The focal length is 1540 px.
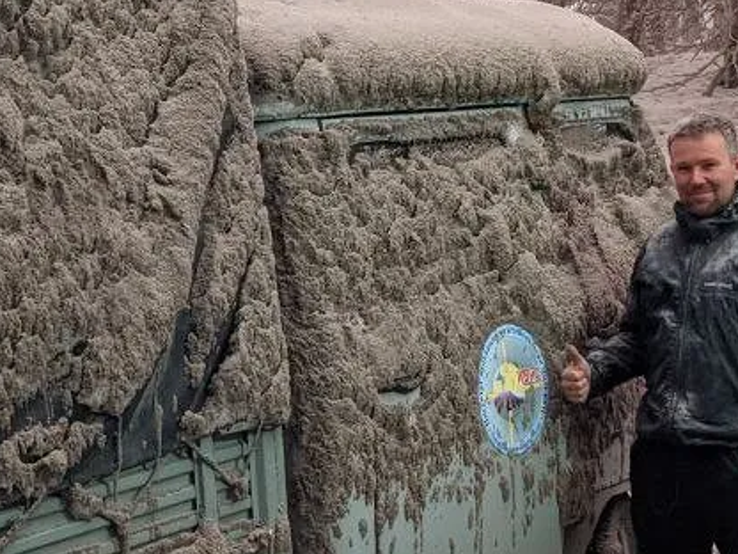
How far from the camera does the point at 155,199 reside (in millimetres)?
3682

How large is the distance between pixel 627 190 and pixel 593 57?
0.54 m

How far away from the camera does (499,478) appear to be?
4971 millimetres

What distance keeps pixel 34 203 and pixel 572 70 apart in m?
2.65

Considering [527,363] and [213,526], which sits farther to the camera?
[527,363]

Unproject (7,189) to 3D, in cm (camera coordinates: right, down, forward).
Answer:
(-79, -19, 330)

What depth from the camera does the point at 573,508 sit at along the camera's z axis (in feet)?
17.7

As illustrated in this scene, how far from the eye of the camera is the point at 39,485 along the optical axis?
3.35 meters

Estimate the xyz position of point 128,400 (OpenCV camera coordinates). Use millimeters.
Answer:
(-564, 289, 3564)

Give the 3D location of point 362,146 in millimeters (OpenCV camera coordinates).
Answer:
(-23, -377, 4479)

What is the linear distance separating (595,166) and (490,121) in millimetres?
717

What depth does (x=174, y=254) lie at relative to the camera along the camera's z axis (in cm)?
374

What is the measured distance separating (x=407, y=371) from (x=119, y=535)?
1204 millimetres

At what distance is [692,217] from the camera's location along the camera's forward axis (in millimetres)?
5149

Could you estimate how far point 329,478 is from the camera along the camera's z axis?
4.21 metres

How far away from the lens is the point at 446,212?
475 centimetres

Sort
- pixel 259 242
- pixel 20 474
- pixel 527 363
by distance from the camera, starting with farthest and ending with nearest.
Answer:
pixel 527 363 → pixel 259 242 → pixel 20 474

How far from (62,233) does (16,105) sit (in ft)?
1.00

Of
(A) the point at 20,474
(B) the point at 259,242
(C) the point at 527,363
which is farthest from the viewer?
(C) the point at 527,363

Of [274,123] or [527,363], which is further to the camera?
[527,363]

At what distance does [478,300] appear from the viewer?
4874 mm

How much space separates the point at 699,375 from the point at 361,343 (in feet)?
4.21

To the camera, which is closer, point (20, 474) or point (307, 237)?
point (20, 474)
